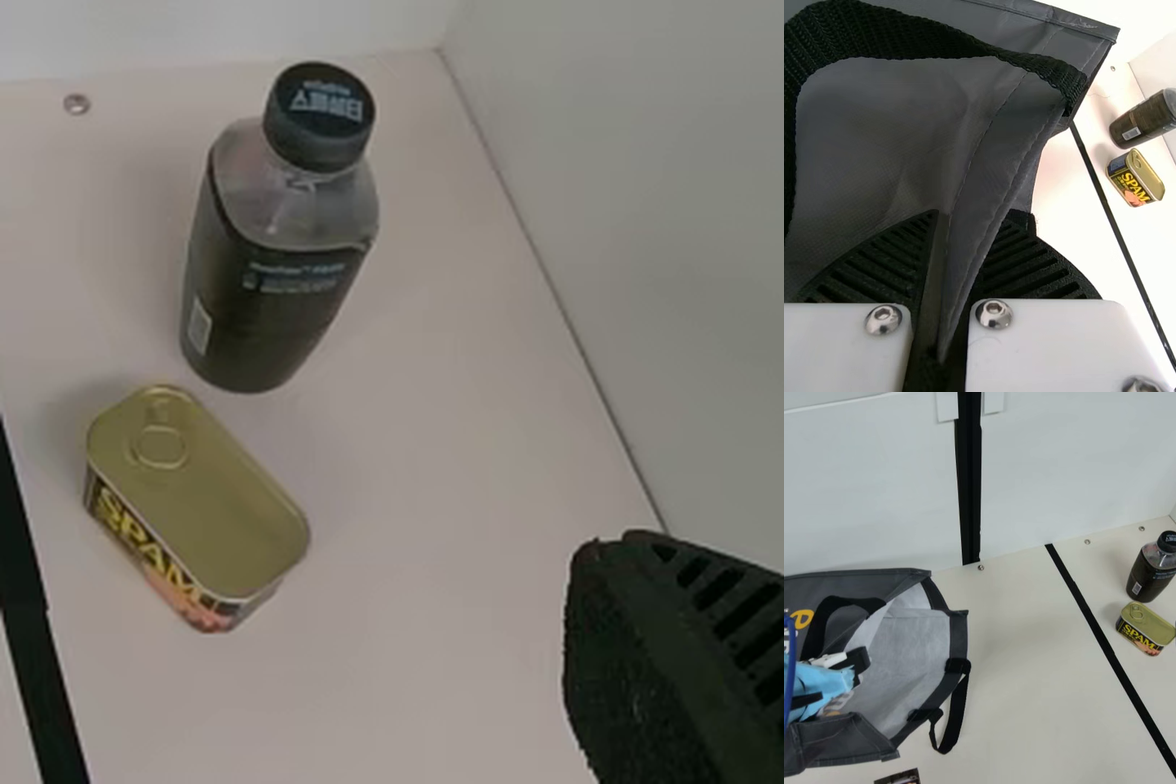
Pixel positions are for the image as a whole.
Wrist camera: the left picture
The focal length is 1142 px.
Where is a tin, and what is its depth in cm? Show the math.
Position in the image: (195, 504)
Endpoints: (100, 413), (271, 594)
Size in the image = √((271 - 100)² + (594 - 413)²) = 249 px
Actual size ≈ 10.3 cm
Depth = focal length × actual size / size in the image = 1142 × 10.3 / 249 = 47.2 cm
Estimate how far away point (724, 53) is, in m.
0.478
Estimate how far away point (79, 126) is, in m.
0.600
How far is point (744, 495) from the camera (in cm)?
51.7
